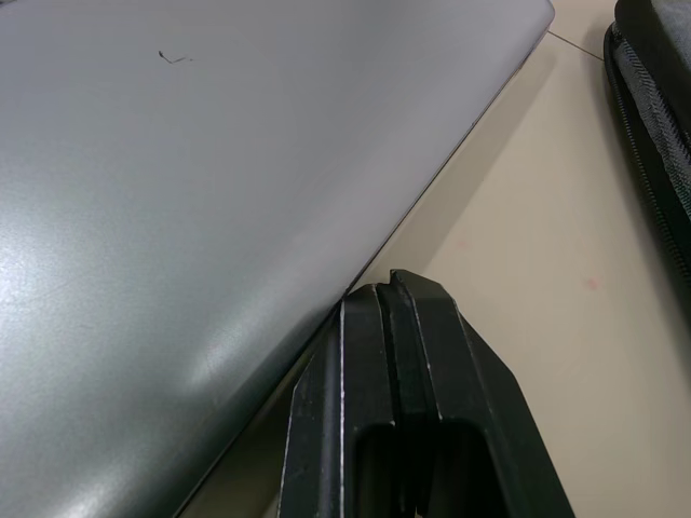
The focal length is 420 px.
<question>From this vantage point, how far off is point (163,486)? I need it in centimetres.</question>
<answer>6.5</answer>
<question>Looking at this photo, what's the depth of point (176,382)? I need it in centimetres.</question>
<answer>7.0</answer>
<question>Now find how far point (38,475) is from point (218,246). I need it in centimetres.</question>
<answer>4.5</answer>
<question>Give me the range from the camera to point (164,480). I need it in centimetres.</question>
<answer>6.5</answer>
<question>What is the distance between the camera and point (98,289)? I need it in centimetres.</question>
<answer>7.6</answer>
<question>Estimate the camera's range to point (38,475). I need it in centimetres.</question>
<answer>6.2</answer>
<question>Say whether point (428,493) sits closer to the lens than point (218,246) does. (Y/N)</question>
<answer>Y</answer>
